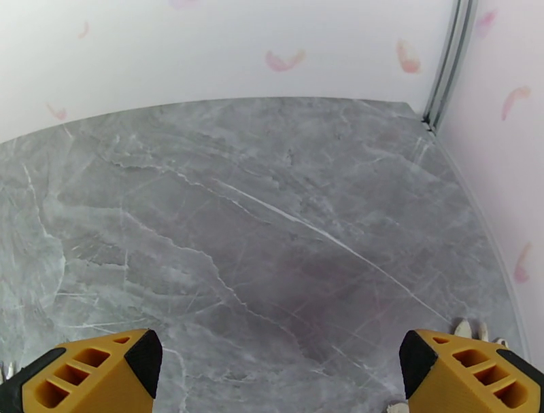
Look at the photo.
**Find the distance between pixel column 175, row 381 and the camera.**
about 20.1 centimeters

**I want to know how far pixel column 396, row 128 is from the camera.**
about 44.1 centimeters

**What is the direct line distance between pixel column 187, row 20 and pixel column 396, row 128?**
about 38.8 centimeters

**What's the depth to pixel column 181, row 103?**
about 47.6 centimeters

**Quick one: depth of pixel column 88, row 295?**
about 24.5 centimeters

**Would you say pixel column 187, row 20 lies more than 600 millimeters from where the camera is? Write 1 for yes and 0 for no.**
0

